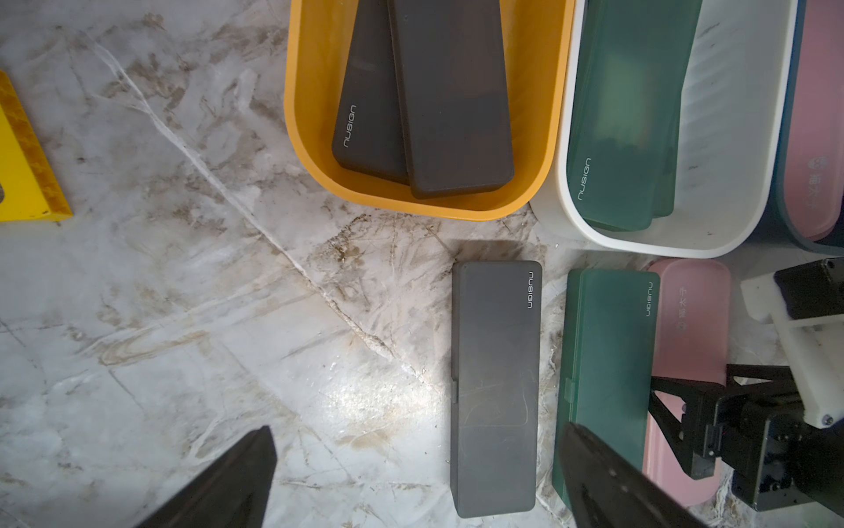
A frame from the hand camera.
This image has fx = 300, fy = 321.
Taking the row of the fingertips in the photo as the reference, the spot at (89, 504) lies below it.
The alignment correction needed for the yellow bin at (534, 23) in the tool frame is 3 in right and 6 in up.
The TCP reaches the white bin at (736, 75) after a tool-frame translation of 10 in right, 4 in up and 8 in forward.
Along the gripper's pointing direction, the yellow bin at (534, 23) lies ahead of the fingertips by 8 in.
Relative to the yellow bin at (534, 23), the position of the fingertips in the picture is lower.
